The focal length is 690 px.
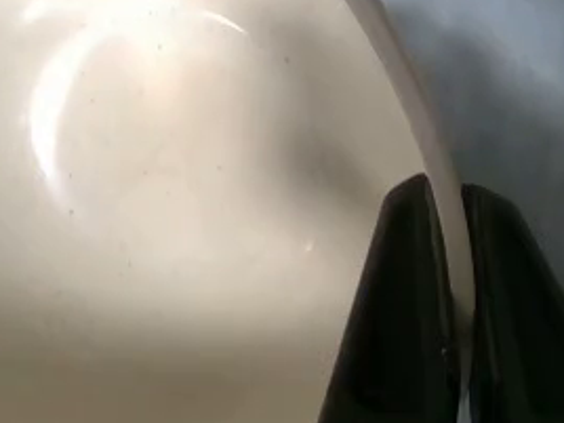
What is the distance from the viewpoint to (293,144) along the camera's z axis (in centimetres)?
16.2

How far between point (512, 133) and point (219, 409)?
50.4 cm

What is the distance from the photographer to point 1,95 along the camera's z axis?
0.594ft

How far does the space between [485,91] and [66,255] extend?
50.1 centimetres

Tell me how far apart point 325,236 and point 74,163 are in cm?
6.8

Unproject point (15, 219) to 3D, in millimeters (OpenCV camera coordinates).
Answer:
(-65, 2, 187)

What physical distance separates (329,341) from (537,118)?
0.500m

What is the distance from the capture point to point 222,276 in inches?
6.94

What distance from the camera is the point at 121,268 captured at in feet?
0.610

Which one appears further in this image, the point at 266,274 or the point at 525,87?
the point at 525,87

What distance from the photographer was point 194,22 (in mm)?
162

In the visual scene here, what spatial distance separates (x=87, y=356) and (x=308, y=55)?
0.309ft

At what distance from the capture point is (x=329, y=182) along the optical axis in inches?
6.22

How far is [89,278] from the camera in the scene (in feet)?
0.615

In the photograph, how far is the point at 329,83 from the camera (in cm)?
14.7

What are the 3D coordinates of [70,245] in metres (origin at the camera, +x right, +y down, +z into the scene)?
(-0.052, 0.009, 0.188)

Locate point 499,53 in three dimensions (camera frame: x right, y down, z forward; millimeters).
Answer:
(197, -143, 604)

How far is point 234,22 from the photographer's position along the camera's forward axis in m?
0.157

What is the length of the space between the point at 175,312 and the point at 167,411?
0.079 ft

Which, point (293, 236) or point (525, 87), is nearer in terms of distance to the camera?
point (293, 236)
